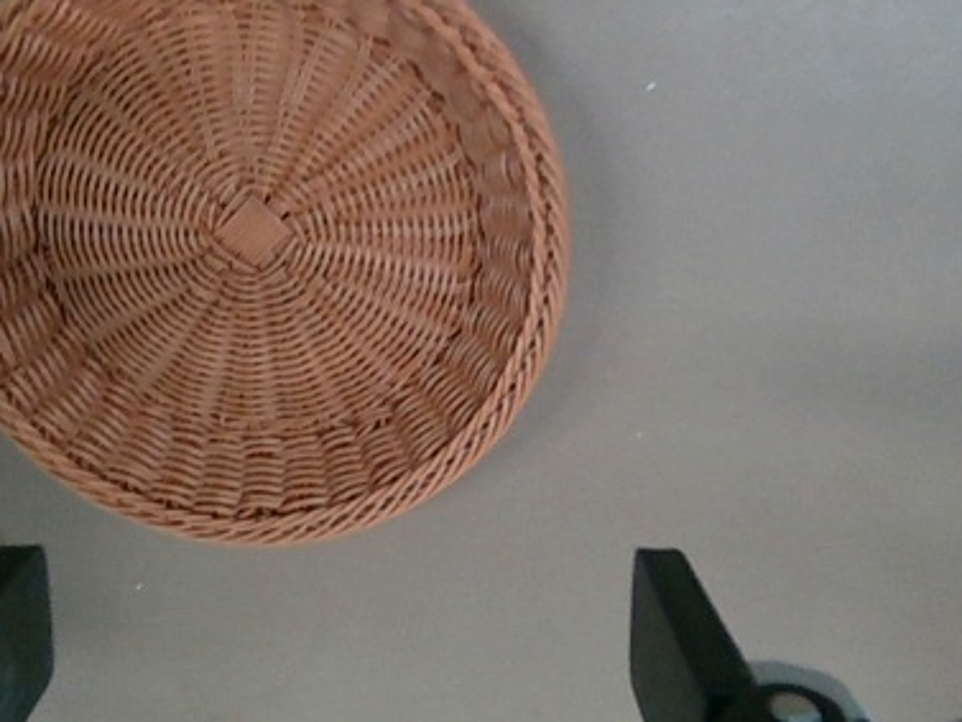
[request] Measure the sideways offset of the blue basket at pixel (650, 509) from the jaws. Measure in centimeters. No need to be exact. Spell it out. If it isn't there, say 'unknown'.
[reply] unknown
[request] Locate the reddish-brown wicker basket with one point. If it isn't there, say 'unknown'.
[reply] (246, 220)
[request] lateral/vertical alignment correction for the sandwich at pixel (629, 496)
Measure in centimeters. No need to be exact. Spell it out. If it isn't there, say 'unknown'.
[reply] unknown
